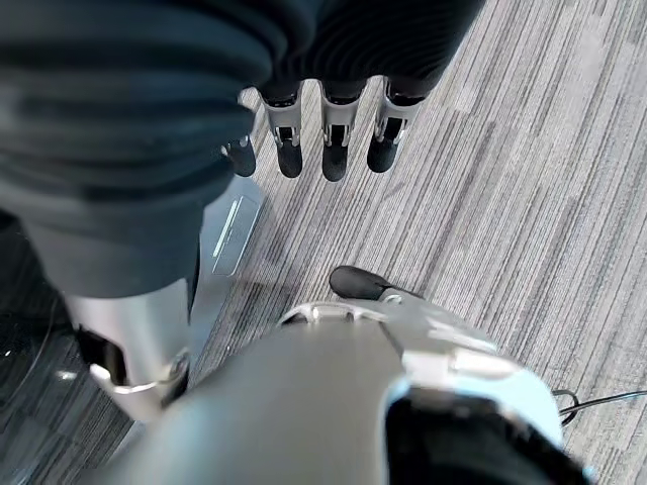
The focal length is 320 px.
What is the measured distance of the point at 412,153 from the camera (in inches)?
24.24

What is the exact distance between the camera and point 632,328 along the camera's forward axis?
1.853 feet

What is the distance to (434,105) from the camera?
2.021 feet

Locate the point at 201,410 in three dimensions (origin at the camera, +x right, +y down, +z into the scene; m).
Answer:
(-0.027, 0.039, 0.082)

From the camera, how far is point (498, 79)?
606mm

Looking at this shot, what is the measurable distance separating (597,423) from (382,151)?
2.341 ft

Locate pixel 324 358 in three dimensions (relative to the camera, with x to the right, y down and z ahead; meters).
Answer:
(0.004, 0.027, 0.087)

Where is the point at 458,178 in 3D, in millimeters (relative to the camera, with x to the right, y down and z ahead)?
(284, -150, 605)

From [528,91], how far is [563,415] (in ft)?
1.959

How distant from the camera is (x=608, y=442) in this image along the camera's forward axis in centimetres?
56.1

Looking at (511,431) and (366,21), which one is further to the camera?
(511,431)

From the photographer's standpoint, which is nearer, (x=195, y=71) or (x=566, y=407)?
(x=195, y=71)

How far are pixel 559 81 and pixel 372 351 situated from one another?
769 millimetres

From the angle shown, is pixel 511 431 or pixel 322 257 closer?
pixel 511 431

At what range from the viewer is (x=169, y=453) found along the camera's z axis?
0.075 m

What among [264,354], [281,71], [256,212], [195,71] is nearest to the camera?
[195,71]

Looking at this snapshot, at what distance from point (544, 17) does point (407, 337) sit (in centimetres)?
82.1

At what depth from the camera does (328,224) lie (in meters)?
0.626

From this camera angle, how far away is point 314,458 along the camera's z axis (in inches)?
2.74

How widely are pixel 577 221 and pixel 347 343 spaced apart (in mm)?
694

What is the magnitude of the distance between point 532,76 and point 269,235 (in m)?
0.581

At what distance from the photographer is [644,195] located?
57.1 centimetres

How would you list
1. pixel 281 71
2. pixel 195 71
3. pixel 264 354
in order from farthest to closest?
pixel 264 354, pixel 281 71, pixel 195 71
